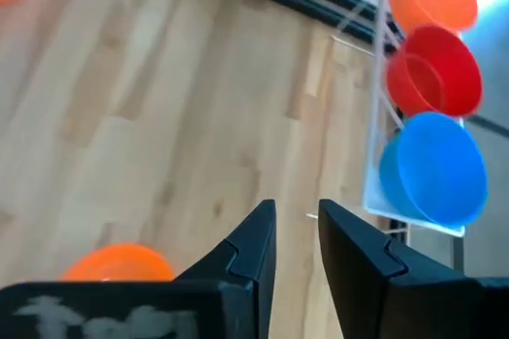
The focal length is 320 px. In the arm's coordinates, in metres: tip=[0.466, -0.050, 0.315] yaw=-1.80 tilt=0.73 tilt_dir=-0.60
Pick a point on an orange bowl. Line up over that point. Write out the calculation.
Orange bowl: at (123, 261)
Going straight down, the gripper lands at: (202, 251)
Error right in the image ≈ -0.088 m
Error up in the image ≈ -0.014 m
Image right, in the arm's axes = (cos(yaw), sin(yaw)) = (cos(-1.80), sin(-1.80)) = (-0.227, -0.974)
Image up, in the arm's axes = (-sin(yaw), cos(yaw)) = (0.974, -0.227)
Move = error right * image right + error up * image up = -0.088 * (-0.227, -0.974) + (-0.014) * (0.974, -0.227) = (0.006, 0.089) m
Target = tip + move = (0.466, -0.050) + (0.006, 0.089) = (0.472, 0.039) m
Distance to move = sqrt(0.006^2 + 0.089^2) = 0.089 m
Lined up before moving (within 0.02 m)? 0.089 >= 0.02, so no
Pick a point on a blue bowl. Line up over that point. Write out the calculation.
Blue bowl: at (431, 169)
Going straight down, the gripper lands at: (202, 251)
Error right in the image ≈ 0.241 m
Error up in the image ≈ 0.092 m
Image right, in the arm's axes = (cos(yaw), sin(yaw)) = (cos(-1.80), sin(-1.80)) = (-0.227, -0.974)
Image up, in the arm's axes = (-sin(yaw), cos(yaw)) = (0.974, -0.227)
Move = error right * image right + error up * image up = 0.241 * (-0.227, -0.974) + 0.092 * (0.974, -0.227) = (0.035, -0.256) m
Target = tip + move = (0.466, -0.050) + (0.035, -0.256) = (0.501, -0.306) m
Distance to move = sqrt(0.035^2 + (-0.256)^2) = 0.258 m
Lined up before moving (within 0.02 m)? 0.258 >= 0.02, so no
